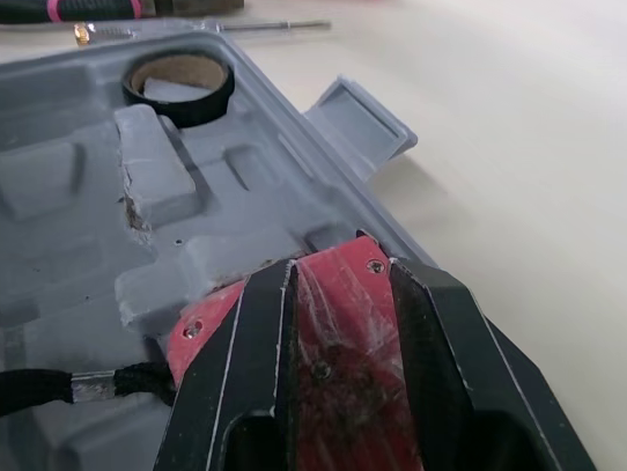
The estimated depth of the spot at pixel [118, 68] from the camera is 184 millimeters.
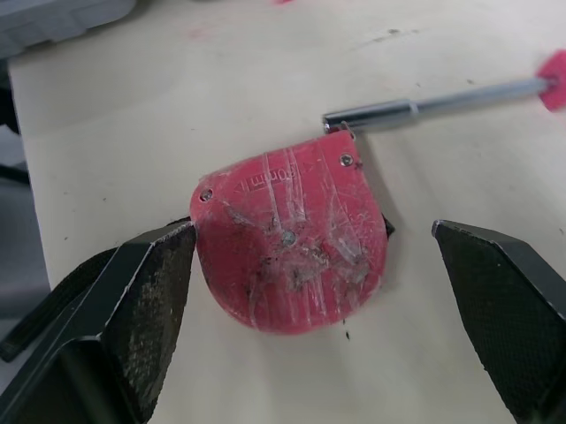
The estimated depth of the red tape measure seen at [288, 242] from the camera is 99 millimeters.
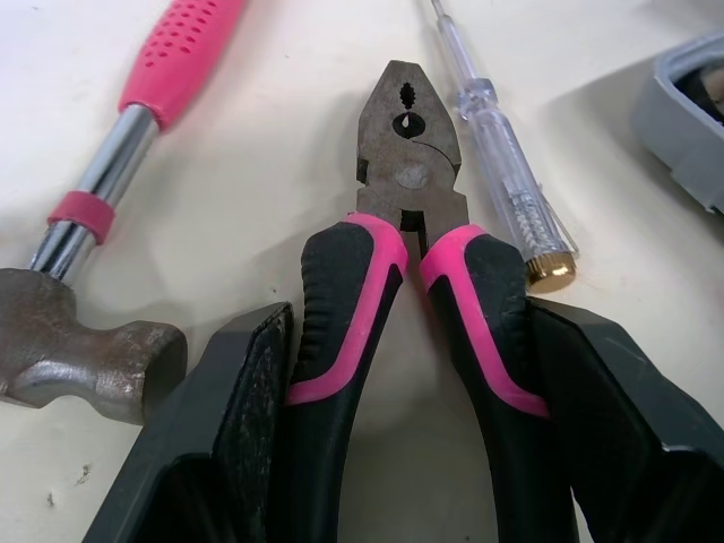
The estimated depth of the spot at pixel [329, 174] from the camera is 124 millimeters.
